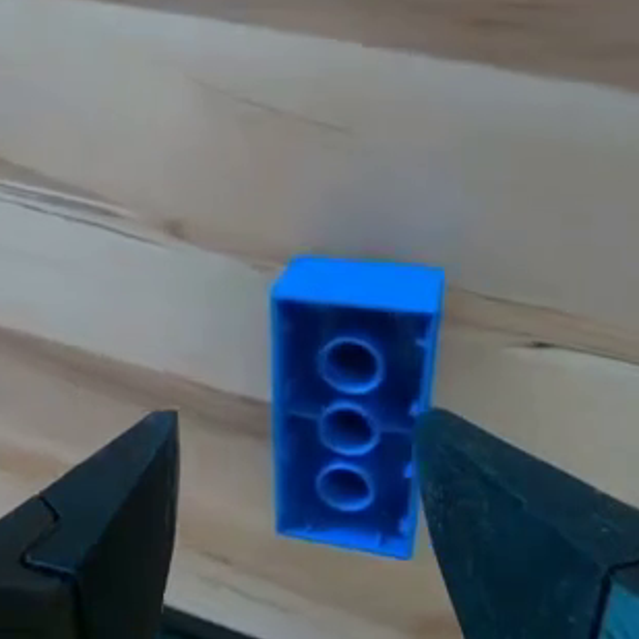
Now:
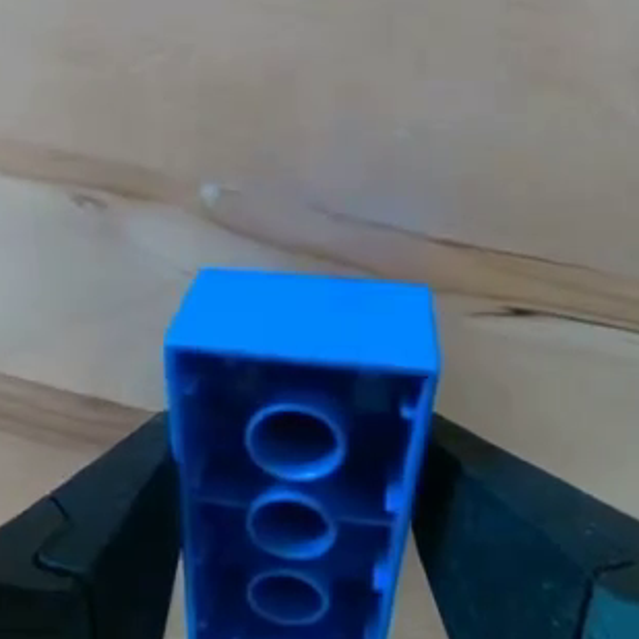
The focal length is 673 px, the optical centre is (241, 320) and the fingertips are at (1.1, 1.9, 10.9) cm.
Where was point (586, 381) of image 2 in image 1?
[592, 394]
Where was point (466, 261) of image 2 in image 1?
[502, 309]
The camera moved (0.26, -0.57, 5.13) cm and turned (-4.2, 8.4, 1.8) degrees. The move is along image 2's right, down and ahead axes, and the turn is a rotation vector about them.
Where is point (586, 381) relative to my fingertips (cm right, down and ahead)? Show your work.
Match in image 1: (592, 394)
Lens distortion: small
With the camera's turn undone = (592, 394) rotated by (4.2, -8.4, -1.8) degrees = (475, 332)
Parallax in x = 475 - 586 = -111 px
Pixels from centre = 475 - 241 = 234 px
Depth = (focal length * move right - pixels from centre * move ahead) / parallax = (673 * 0.26 - 234 * 5.13) / (-111) = (174.98 - 1200.42) / (-111) = -1025.44 / (-111) = 9.2 cm
Right of the camera = (x - centre x) * depth / focal length = (586 - 241) * 9.2 / 673 = 4.7 cm
Down from the camera = (y - centre y) * depth / focal length = (381 - 320) * 9.2 / 673 = 0.8 cm
From the fingertips = (right, down, depth) - fingertips = (4.7, 0.8, 9.2) - (1.1, 1.9, 10.9) = (3.6, -1.1, -1.7) cm
Between the fingers? maybe
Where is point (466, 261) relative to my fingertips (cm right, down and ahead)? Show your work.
Match in image 1: (502, 309)
Lens distortion: small
With the camera's turn undone = (502, 309) rotated by (4.2, -8.4, -1.8) degrees = (393, 255)
Parallax in x = 393 - 466 = -73 px
Pixels from centre = 393 - 241 = 152 px
Depth = (focal length * move right - pixels from centre * move ahead) / parallax = (673 * 0.26 - 152 * 5.13) / (-73) = (174.98 - 779.76) / (-73) = -604.78 / (-73) = 8.3 cm
Right of the camera = (x - centre x) * depth / focal length = (466 - 241) * 8.3 / 673 = 2.8 cm
Down from the camera = (y - centre y) * depth / focal length = (261 - 320) * 8.3 / 673 = -0.7 cm
From the fingertips = (right, down, depth) - fingertips = (2.8, -0.7, 8.3) - (1.1, 1.9, 10.9) = (1.7, -2.6, -2.6) cm
Between the fingers? no
